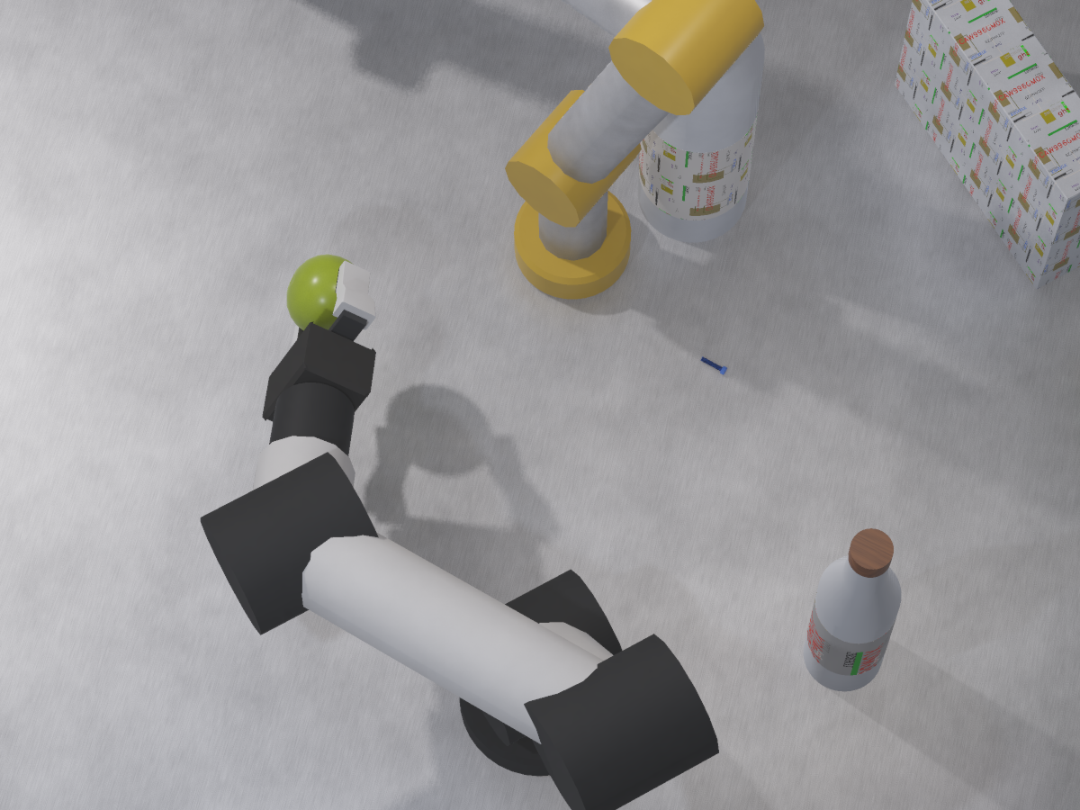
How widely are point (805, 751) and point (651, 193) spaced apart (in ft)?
1.50

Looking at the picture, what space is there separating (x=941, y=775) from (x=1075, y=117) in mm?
505

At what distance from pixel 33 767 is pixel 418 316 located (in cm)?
46.4

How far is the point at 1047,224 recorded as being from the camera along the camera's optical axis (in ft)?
7.62

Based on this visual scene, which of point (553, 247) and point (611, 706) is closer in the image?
point (611, 706)

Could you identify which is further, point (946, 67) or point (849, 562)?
point (946, 67)

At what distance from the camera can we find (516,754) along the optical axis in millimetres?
2226

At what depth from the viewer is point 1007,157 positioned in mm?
2330

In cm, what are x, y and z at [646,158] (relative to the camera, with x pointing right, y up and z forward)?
(8.3, 19.1, 234.5)

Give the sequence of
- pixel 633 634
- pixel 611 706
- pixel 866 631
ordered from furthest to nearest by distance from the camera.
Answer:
pixel 633 634, pixel 866 631, pixel 611 706

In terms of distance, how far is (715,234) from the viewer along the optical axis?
2.42 metres

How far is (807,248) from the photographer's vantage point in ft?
7.95

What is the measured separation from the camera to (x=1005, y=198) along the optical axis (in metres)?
2.37

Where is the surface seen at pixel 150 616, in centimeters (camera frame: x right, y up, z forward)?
(-29.6, -16.1, 230.6)

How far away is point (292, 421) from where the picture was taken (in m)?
2.15

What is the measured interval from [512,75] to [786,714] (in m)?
0.58

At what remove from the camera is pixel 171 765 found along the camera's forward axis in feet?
7.42

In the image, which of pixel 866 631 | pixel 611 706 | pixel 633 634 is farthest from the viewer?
pixel 633 634

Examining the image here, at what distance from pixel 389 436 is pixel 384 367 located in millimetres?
59

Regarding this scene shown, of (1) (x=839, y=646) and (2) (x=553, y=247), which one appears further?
(2) (x=553, y=247)

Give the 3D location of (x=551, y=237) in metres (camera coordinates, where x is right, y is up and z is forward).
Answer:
(0.009, 0.131, 2.357)

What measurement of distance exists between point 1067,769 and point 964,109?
0.52m

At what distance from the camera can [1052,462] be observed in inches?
92.55
